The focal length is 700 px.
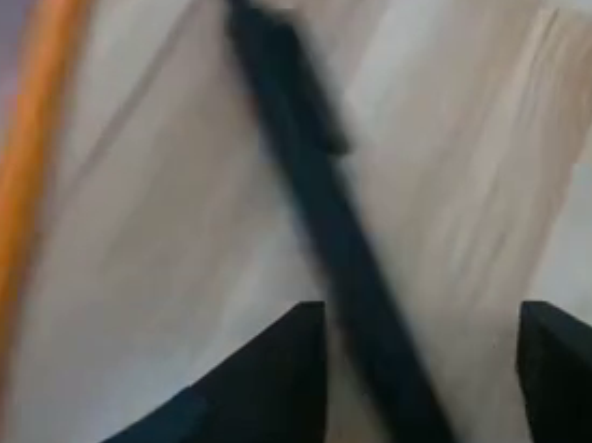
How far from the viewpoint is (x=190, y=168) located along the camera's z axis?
11.6 cm

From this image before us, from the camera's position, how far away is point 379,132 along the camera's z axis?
116 mm

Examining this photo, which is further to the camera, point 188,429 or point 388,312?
point 388,312

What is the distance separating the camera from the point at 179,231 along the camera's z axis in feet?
0.370

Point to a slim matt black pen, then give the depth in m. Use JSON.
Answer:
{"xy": [343, 250], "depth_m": 0.108}

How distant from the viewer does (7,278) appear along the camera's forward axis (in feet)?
0.358

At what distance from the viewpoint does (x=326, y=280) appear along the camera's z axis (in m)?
0.107

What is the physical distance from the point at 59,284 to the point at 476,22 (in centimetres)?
8.2

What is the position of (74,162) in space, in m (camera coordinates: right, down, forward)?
(-0.036, -0.010, 0.117)

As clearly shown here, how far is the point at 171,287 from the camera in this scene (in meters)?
0.110

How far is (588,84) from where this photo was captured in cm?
11.6

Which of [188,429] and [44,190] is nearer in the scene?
[188,429]

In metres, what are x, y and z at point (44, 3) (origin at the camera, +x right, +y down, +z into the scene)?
(-0.043, -0.037, 0.123)

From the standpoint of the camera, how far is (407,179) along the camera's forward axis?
4.47 inches

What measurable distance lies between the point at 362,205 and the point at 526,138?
3.0 centimetres

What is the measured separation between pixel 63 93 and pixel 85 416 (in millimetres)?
53

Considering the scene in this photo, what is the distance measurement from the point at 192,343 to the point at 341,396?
0.078 ft

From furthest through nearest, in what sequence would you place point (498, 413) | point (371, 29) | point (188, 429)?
point (371, 29)
point (498, 413)
point (188, 429)
